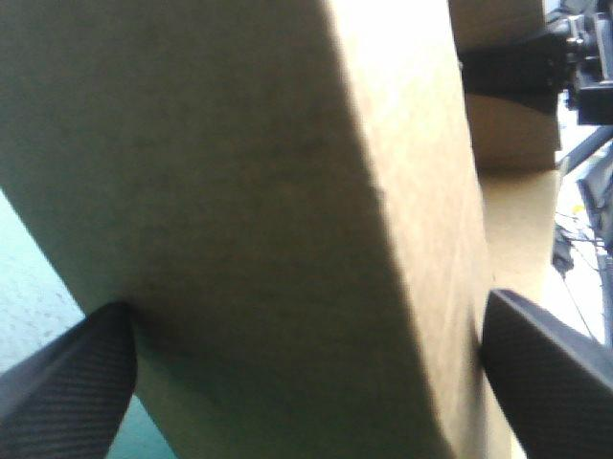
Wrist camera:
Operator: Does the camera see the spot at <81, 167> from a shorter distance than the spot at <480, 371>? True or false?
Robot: true
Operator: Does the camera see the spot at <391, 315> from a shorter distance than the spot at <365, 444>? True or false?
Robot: true
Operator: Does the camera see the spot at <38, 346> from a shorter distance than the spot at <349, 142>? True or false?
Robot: false
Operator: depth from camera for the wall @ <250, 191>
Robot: Its depth is about 8.5 cm.
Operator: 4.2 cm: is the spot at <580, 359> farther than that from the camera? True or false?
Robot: true
